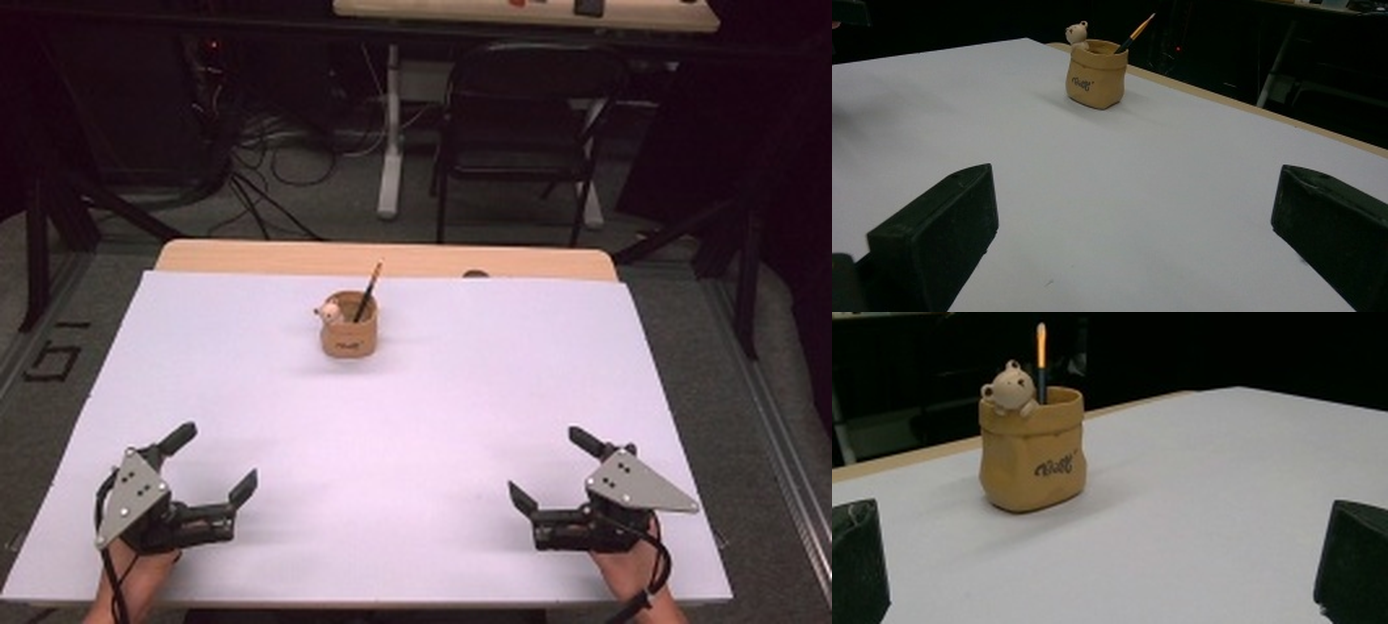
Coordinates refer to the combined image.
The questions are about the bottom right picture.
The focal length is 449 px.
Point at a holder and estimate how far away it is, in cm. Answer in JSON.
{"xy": [1031, 449], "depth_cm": 31.3}
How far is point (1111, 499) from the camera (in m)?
0.351
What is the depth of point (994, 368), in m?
1.205
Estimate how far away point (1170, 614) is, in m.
0.228
